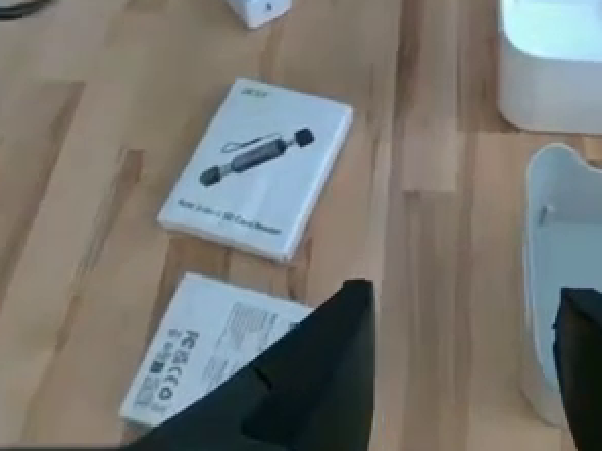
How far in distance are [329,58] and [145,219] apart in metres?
0.172

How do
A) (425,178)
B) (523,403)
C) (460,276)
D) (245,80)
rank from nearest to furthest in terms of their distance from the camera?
(523,403) < (460,276) < (425,178) < (245,80)

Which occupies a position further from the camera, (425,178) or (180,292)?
(425,178)

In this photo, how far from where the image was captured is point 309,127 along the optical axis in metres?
0.433

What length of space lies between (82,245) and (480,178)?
0.821 feet

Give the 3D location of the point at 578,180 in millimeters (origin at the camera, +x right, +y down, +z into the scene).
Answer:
(157, -25, 354)

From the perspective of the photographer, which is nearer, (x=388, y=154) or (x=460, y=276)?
(x=460, y=276)

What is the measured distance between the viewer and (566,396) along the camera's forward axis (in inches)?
3.69

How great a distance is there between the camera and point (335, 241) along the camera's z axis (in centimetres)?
40.8

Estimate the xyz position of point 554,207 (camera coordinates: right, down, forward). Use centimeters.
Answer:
(15.2, -1.1, 37.9)

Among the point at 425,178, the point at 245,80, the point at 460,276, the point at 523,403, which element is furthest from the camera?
the point at 245,80

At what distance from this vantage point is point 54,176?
0.454 metres

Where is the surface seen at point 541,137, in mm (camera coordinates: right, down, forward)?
(163, -59, 427)

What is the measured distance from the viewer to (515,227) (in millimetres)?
398

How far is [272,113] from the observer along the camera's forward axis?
44.2 cm

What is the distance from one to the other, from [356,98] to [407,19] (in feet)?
0.283

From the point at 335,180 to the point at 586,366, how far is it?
34.8 centimetres

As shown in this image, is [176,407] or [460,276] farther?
[460,276]

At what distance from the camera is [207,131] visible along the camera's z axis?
441 millimetres

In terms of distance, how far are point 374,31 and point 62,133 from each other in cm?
22.9

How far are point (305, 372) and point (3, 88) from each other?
0.481m

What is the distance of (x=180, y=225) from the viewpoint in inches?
16.26

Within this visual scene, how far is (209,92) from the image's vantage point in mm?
474
